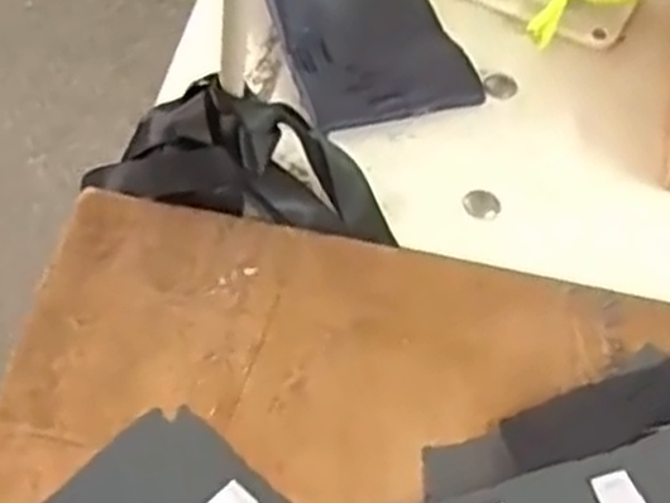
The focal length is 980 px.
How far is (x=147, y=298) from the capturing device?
61.8 centimetres

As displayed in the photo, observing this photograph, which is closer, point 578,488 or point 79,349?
point 578,488

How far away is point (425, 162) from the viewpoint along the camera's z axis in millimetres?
708

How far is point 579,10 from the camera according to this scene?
0.795 meters

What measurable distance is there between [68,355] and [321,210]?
0.650 ft

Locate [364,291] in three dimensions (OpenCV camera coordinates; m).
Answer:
(0.018, 0.026, 0.637)

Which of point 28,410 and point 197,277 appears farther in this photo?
point 197,277

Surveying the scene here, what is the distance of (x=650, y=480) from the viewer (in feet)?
1.762

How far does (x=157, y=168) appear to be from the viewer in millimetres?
660

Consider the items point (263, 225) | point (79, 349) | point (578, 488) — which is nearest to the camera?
point (578, 488)

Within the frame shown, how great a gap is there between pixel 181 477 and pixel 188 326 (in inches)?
4.13

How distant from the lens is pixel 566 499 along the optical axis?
0.534 meters

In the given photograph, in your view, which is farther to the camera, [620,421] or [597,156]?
[597,156]

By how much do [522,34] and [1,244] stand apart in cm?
115.5

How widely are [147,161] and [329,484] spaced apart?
255mm

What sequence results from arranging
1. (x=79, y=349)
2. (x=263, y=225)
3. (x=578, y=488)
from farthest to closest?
1. (x=263, y=225)
2. (x=79, y=349)
3. (x=578, y=488)

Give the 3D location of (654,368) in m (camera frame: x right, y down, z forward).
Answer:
(0.186, 0.070, 0.601)

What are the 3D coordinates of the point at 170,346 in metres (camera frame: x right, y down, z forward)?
(-0.102, 0.059, 0.599)

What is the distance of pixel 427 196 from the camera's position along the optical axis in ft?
2.282

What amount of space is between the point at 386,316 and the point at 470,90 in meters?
0.207

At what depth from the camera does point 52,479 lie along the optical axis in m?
0.539

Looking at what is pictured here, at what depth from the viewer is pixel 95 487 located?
0.534 meters

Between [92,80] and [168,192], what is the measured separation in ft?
4.296
